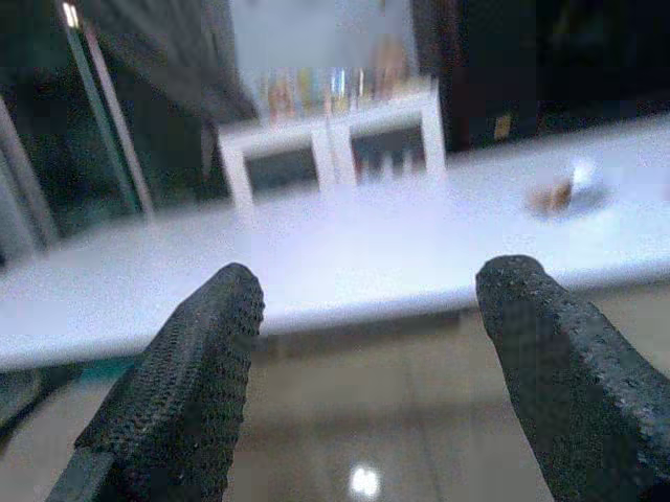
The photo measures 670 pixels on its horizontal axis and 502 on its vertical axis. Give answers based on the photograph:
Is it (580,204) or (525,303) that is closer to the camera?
(525,303)

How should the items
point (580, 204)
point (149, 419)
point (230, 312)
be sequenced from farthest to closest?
point (580, 204) > point (230, 312) > point (149, 419)

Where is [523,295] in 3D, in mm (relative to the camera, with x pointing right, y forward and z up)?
(36, 84, -9)

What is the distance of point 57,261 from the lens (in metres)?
0.81

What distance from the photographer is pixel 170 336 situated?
0.232ft

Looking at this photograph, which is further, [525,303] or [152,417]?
[525,303]

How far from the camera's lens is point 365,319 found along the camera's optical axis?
0.40 metres

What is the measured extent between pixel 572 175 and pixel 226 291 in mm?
554

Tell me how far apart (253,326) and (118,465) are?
0.04 meters

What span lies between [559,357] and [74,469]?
74mm

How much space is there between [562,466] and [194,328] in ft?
0.21

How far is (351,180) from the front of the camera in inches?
54.50

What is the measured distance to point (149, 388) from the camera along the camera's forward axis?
0.06 meters

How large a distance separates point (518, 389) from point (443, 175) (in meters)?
0.82

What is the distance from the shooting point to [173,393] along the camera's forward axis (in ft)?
0.20

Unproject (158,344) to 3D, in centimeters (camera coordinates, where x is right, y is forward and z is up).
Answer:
(-3.0, 6.9, -1.5)

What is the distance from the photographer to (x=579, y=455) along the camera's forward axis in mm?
65

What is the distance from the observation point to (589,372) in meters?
0.06

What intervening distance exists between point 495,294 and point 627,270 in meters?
0.33

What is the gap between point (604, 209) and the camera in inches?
19.76

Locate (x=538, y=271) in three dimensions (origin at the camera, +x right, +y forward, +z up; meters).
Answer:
(0.041, 0.087, -0.004)

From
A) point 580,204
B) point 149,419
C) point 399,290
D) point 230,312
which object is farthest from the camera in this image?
point 580,204

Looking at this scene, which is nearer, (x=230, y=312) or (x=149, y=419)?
(x=149, y=419)
